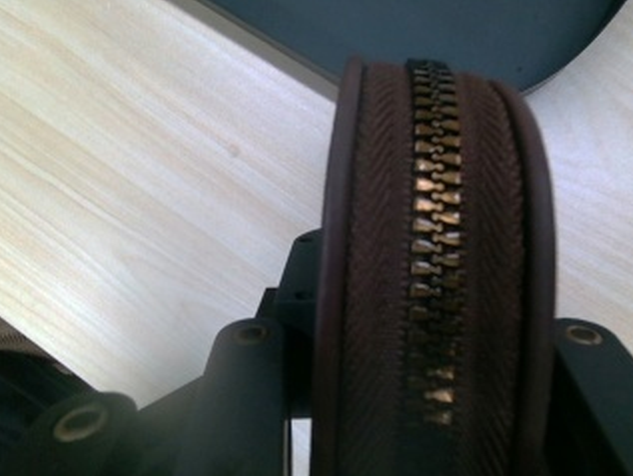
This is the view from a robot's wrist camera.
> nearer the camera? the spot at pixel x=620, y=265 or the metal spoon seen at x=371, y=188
There isn't a metal spoon in this view.
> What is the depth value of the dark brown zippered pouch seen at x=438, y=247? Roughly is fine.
The camera sees the dark brown zippered pouch seen at x=438, y=247 at a depth of 6 centimetres.
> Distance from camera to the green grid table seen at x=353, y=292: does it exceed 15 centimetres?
The camera can't see the green grid table from here.
